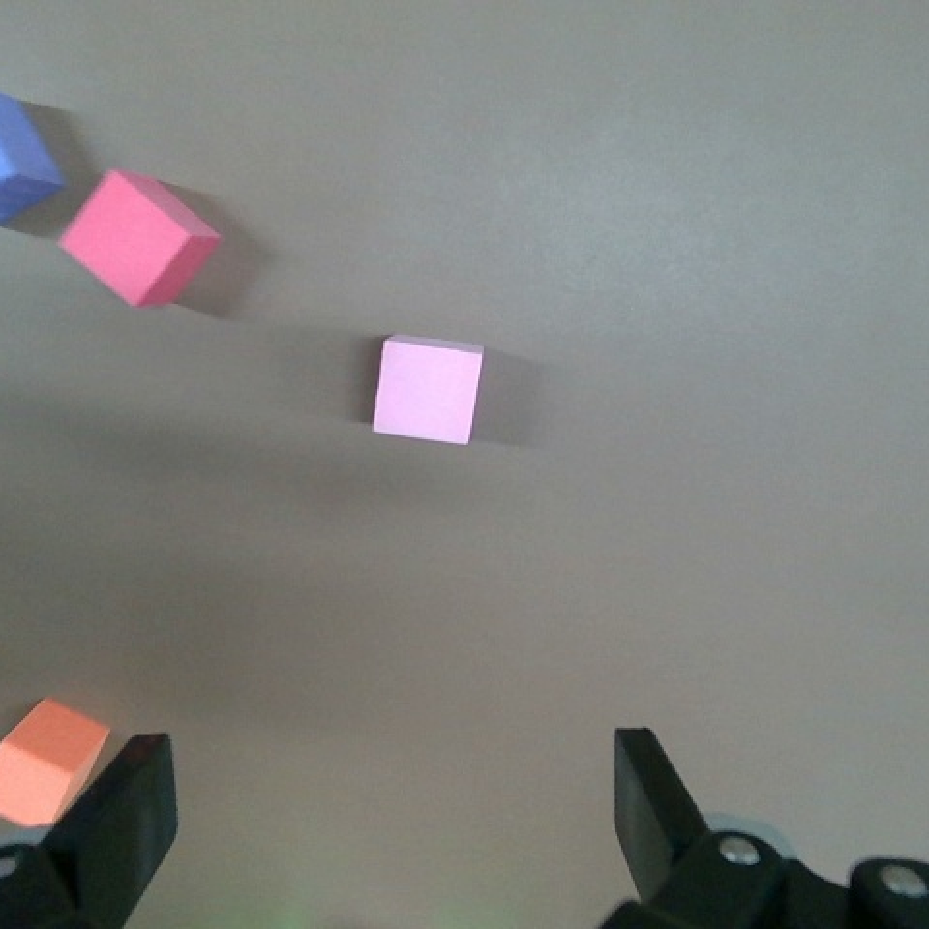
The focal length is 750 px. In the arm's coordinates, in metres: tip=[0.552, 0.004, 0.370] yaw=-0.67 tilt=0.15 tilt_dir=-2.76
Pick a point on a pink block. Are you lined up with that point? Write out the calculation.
Pink block: pixel (134, 233)
Where the gripper would land: (462, 437)
Error right in the picture ≈ -0.198 m
Error up in the picture ≈ 0.128 m
Picture right, in the arm's axes = (cos(yaw), sin(yaw)) = (cos(-0.67), sin(-0.67)) = (0.784, -0.621)
Picture up, in the arm's axes = (-sin(yaw), cos(yaw)) = (0.621, 0.784)
Move = error right × picture right + error up × picture up = -0.198 × (0.784, -0.621) + 0.128 × (0.621, 0.784) = (-0.076, 0.223) m
New position = tip + move = (0.552, 0.004) + (-0.076, 0.223) = (0.476, 0.227) m
Length of the move = √((-0.076)² + 0.223²) = 0.236 m
Lined up (within 0.02 m)? 0.236 ≥ 0.02, so no
